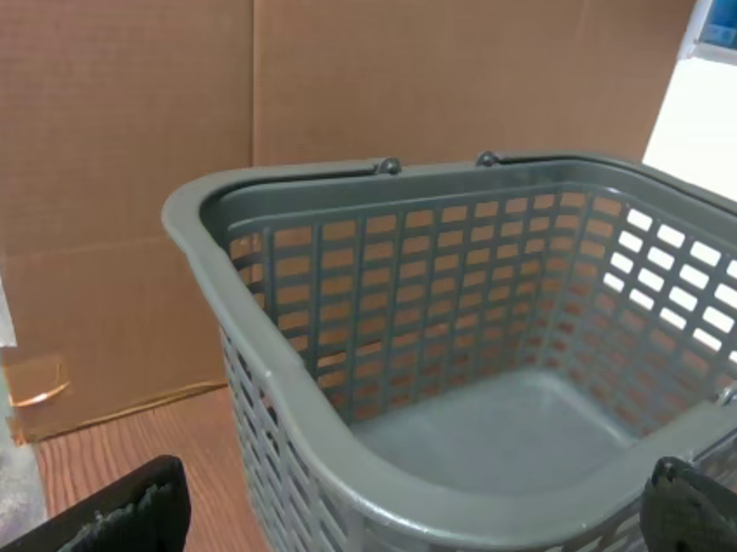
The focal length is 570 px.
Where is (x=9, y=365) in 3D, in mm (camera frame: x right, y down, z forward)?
(-286, 72, 471)

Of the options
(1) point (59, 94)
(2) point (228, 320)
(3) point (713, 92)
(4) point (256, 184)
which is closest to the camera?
(2) point (228, 320)

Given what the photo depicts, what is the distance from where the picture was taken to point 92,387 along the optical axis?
0.518 metres

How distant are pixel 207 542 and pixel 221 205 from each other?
0.267 m

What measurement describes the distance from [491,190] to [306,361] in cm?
20.9

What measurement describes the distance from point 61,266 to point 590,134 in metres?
0.611

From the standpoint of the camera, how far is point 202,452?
51.8 centimetres

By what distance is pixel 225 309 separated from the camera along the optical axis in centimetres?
23.9

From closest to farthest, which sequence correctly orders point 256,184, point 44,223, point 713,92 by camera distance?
point 256,184 → point 44,223 → point 713,92

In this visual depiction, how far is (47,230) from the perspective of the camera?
1.434ft

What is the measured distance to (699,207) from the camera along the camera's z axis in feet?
1.498

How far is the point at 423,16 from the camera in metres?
0.511

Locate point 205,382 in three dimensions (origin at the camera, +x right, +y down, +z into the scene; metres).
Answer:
(-0.162, 0.108, 0.580)

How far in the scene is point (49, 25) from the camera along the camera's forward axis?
37.9cm

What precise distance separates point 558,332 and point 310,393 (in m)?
0.448

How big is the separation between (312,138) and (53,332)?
10.56 inches

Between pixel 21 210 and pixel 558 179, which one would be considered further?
pixel 558 179

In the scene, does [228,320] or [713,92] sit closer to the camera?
[228,320]

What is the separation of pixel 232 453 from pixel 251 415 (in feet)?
0.695

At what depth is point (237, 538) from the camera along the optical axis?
446 millimetres

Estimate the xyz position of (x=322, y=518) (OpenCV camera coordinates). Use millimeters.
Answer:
(-20, 106, 246)

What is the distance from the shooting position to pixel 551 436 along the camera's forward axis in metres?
0.534

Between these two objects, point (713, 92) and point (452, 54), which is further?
point (713, 92)
